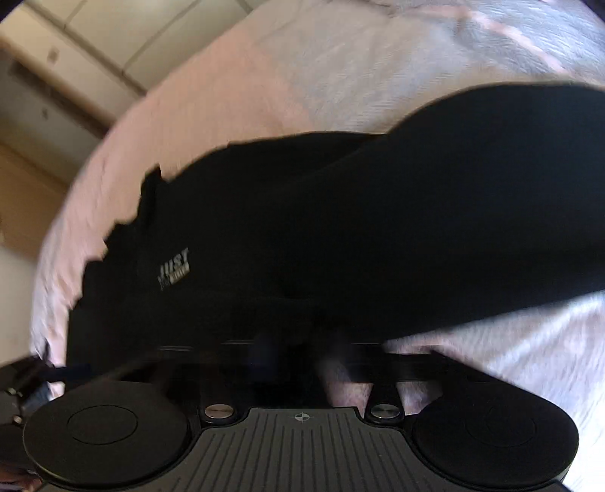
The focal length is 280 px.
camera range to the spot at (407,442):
5 centimetres.
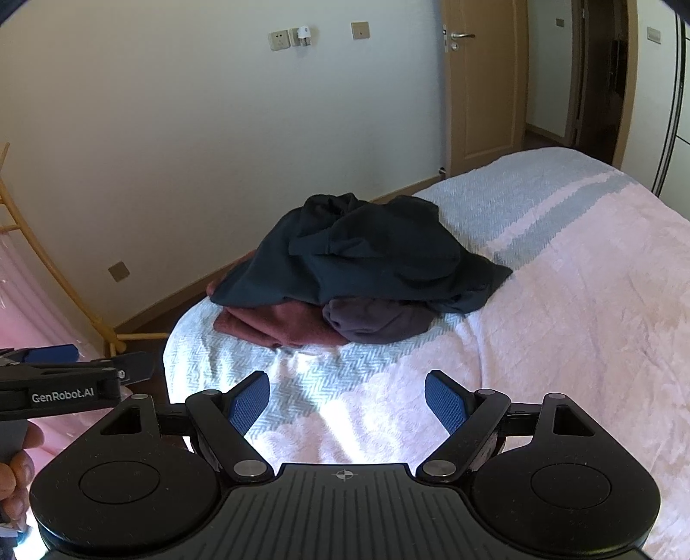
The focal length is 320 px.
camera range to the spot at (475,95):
142 centimetres.
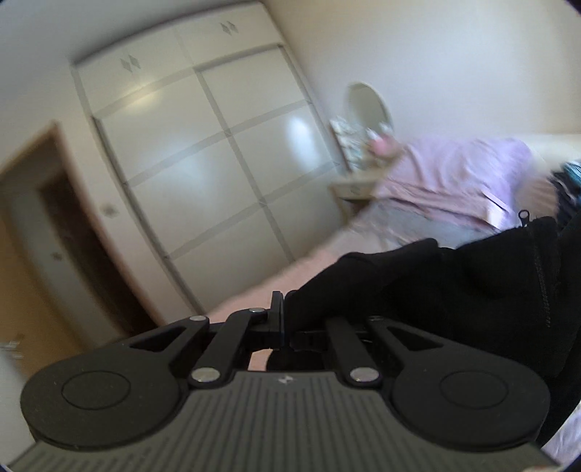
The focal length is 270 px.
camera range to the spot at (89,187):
142 centimetres.
